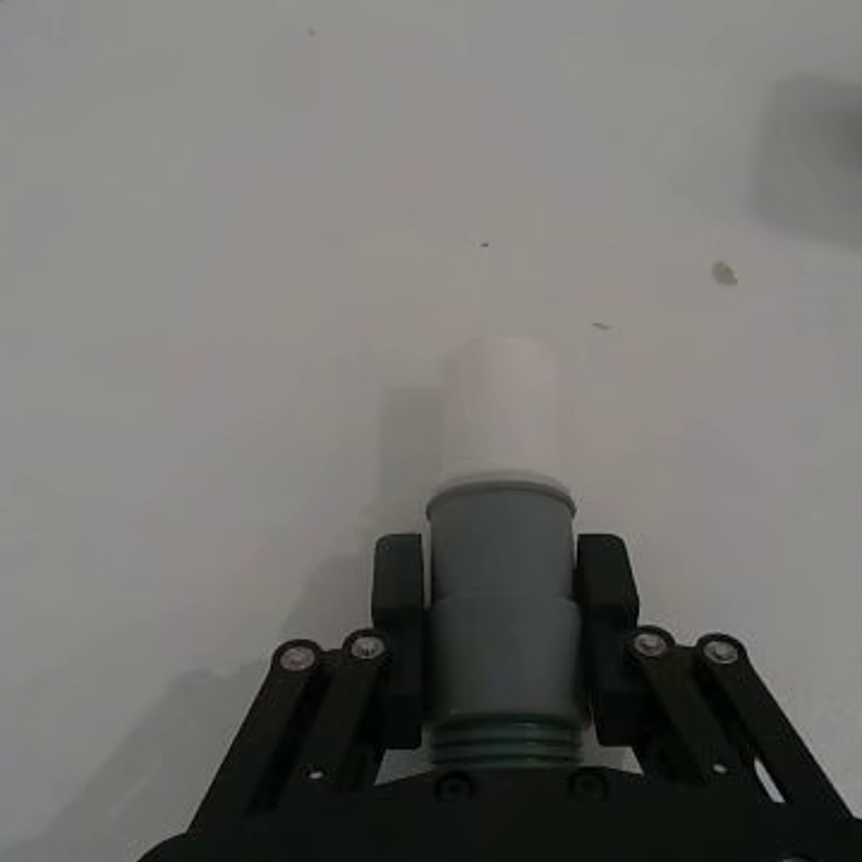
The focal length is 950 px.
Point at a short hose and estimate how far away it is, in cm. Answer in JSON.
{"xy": [494, 527], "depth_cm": 15.0}
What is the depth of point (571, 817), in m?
0.10
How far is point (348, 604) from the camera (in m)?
0.17
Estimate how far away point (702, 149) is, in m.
0.23
